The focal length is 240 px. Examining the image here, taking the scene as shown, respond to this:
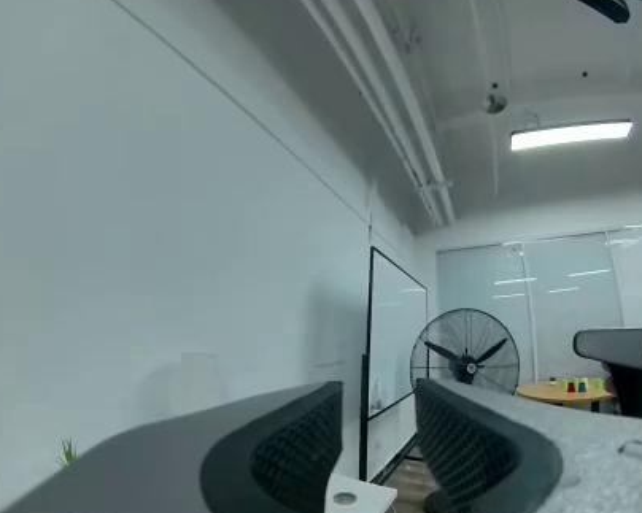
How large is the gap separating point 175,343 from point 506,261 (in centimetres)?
323.8

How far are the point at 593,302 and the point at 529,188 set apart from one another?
5.871ft

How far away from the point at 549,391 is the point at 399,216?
245.4 centimetres

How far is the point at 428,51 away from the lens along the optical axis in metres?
1.93

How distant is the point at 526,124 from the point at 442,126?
1046mm

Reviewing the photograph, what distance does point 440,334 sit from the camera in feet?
4.59

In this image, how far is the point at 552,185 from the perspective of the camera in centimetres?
226.7

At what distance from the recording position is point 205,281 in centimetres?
89.8

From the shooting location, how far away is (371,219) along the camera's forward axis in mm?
2133

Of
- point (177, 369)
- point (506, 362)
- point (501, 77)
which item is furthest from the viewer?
point (501, 77)

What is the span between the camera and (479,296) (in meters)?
2.50

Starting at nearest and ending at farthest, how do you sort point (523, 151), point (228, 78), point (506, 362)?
point (228, 78), point (506, 362), point (523, 151)

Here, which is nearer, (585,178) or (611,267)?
(611,267)

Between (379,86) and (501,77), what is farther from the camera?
(501,77)

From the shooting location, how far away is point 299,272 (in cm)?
131.1

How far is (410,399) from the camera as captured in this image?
2.28 meters

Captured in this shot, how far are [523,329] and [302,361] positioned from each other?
8.299 feet

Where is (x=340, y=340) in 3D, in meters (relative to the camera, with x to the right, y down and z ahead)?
(0.114, 0.543, 1.508)

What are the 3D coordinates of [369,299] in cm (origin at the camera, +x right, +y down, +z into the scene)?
(25.3, 23.1, 125.5)

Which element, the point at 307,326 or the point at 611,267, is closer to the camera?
the point at 307,326

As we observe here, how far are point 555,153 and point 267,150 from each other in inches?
155.62

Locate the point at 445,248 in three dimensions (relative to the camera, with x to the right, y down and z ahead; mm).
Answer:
(1678, -112, 2958)

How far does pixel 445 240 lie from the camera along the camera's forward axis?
3.00 m
